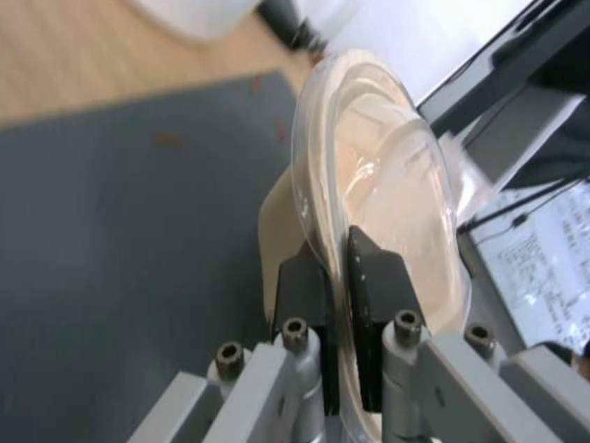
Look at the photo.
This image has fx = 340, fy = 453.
Question: What's the distance from my viewpoint to the spot at pixel column 281, row 33? Reply in plain English.
Answer: Roughly 450 mm from the viewpoint.

Question: Depth of the spot at pixel column 344, row 21 from the viewer? Reply in plain English.
Answer: Looks like 566 mm.

Question: The spot at pixel column 65, row 30 closer than 300 mm to the lens? (Y/N)
Answer: Y

Question: I'd like the distance from the camera to the spot at pixel column 164, row 135. Reply in plain English.
Answer: I'd estimate 188 mm.

Question: Tell me the distance from the viewpoint to the spot at pixel column 42, row 91. Reply in plain English.
Answer: It's about 140 mm away.

